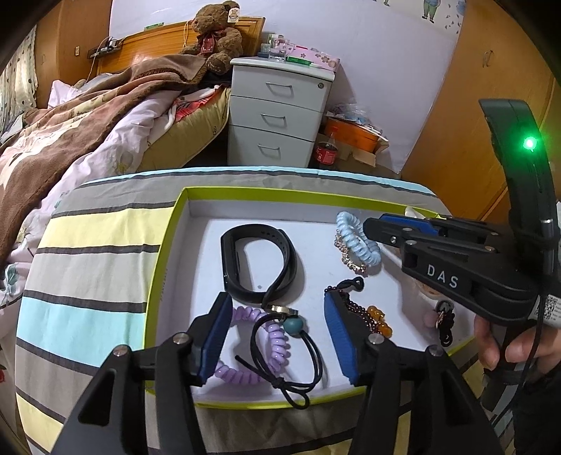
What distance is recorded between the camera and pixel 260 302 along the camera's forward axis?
0.132m

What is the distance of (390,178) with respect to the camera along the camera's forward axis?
4.176ft

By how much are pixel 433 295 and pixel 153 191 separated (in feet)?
0.983

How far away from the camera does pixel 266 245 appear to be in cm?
17.4

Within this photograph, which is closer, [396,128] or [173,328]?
[173,328]

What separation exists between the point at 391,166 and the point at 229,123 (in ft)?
3.448

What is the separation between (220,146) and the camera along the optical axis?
1012 mm

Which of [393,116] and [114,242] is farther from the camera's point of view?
[393,116]

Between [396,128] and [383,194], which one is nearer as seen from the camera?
[383,194]

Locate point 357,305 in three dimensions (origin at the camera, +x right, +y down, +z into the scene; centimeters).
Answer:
(5.9, 4.7, 14.4)

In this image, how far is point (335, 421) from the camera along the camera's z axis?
9.9cm

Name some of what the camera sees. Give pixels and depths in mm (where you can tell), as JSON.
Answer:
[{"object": "teal bead", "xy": [292, 324], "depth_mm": 126}, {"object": "purple coil band", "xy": [245, 370]}, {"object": "striped cloth", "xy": [87, 279]}, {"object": "gold chain", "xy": [345, 257]}, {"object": "light blue coil band", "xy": [358, 241]}, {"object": "black wristband", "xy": [259, 263], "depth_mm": 162}]

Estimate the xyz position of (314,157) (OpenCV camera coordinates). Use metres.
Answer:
(0.183, -0.410, 0.989)

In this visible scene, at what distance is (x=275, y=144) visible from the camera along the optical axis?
34.22 inches

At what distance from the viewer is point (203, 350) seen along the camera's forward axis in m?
0.071

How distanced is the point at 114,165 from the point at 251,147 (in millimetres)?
657

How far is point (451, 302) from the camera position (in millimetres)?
144

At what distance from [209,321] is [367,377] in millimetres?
69
